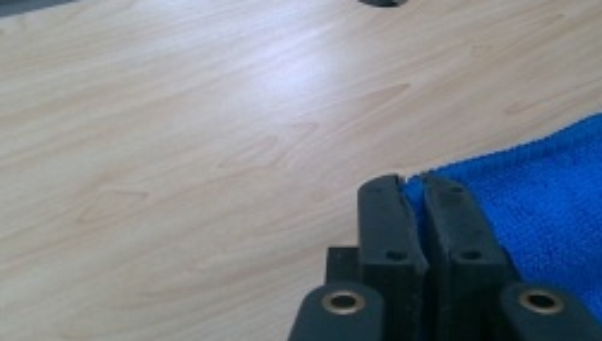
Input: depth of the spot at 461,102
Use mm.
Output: Roughly 318 millimetres.
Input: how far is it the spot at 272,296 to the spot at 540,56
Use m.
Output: Looks like 0.268 metres.
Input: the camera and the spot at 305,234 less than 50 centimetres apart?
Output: yes
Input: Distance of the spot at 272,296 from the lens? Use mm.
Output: 220 millimetres.
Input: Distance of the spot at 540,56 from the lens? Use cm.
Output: Roughly 36.0 centimetres from the viewpoint.
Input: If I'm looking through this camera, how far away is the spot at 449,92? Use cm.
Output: Its depth is about 32.4 centimetres.
